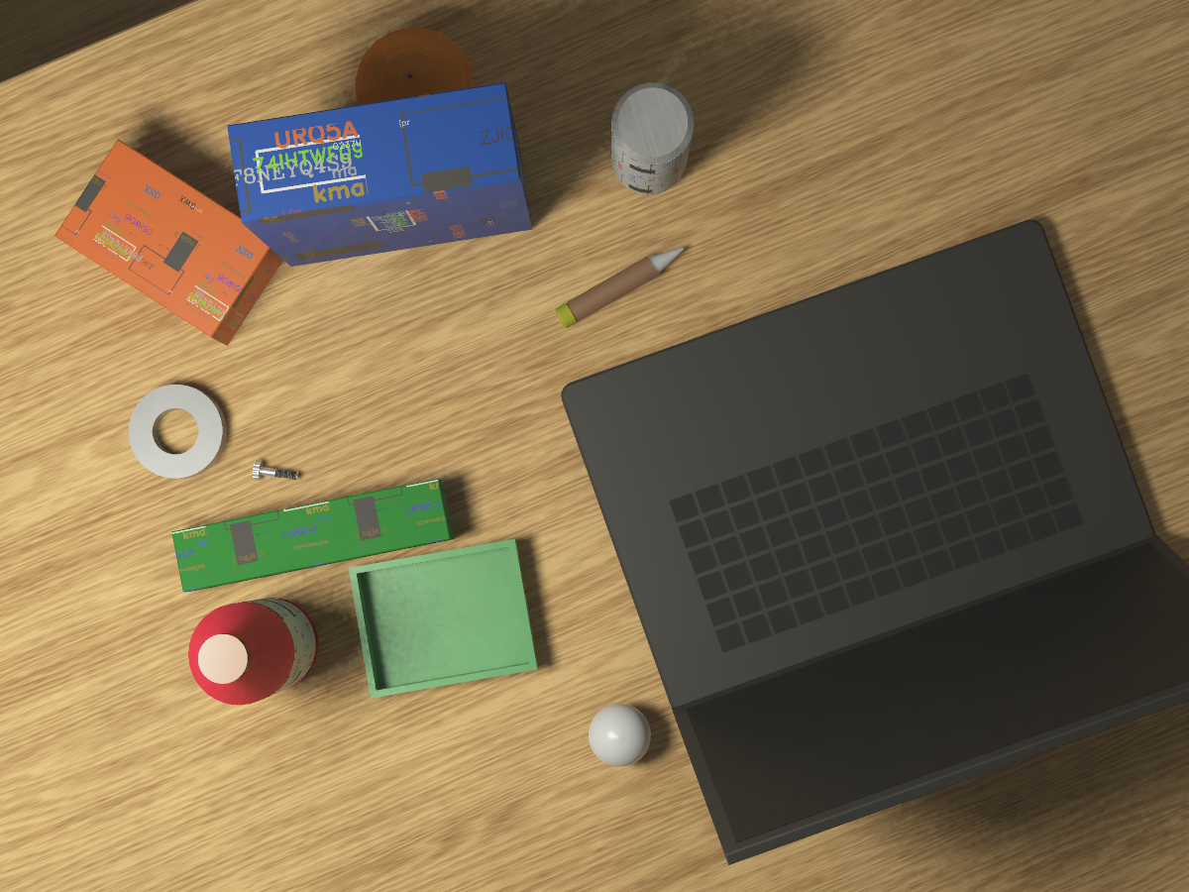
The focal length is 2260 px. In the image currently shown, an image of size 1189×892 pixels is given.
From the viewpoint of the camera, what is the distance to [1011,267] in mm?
1569

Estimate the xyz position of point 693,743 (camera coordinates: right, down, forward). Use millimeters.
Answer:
(65, 197, 1497)

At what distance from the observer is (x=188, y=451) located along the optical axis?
155.9 centimetres

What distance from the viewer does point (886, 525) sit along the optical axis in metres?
1.561

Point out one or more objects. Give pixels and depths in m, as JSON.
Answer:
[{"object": "bolt", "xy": [270, 472], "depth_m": 1.567}, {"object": "laptop", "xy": [884, 539], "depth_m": 1.561}]

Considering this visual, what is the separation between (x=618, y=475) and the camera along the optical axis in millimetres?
1564

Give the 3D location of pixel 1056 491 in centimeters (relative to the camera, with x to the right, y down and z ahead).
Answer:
(31.9, 3.1, 156.1)

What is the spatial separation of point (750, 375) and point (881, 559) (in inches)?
6.14

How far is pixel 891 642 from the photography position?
153.9 cm

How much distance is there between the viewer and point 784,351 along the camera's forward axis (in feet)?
5.142

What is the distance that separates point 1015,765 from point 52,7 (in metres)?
1.426

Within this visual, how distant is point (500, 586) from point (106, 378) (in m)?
0.312

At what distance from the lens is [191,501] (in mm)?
1577

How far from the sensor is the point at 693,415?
156.6 cm

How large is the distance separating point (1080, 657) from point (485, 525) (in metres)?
0.417
